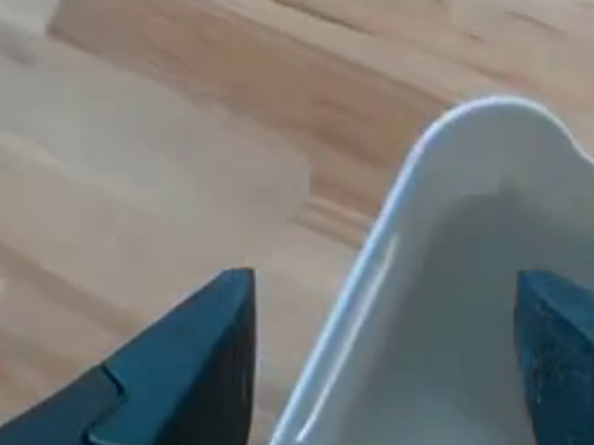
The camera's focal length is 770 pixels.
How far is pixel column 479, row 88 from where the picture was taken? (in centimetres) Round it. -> 26
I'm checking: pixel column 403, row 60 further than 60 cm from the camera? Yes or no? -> no
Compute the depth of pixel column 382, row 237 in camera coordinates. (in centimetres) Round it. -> 18
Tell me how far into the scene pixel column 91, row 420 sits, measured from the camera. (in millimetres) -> 66
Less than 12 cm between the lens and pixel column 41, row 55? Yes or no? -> no
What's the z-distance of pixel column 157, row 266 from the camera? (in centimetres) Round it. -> 28
